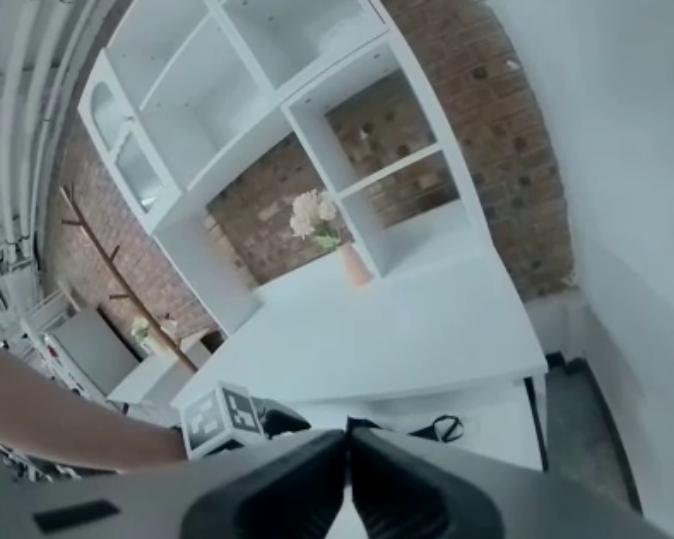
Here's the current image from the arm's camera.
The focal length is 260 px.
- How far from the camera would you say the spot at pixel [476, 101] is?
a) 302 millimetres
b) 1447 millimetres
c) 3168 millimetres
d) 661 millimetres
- d)
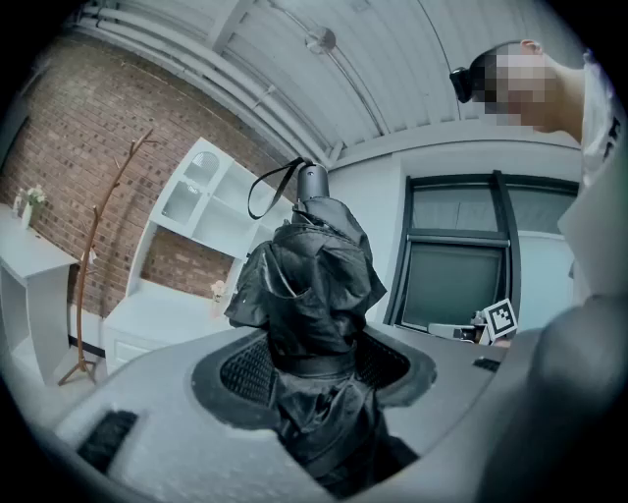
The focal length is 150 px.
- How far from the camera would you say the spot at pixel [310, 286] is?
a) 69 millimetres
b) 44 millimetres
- a)
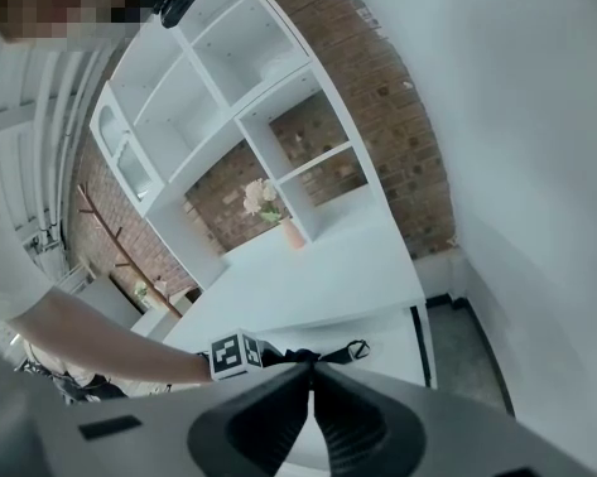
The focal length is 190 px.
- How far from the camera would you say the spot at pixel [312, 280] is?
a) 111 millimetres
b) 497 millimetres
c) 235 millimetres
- b)
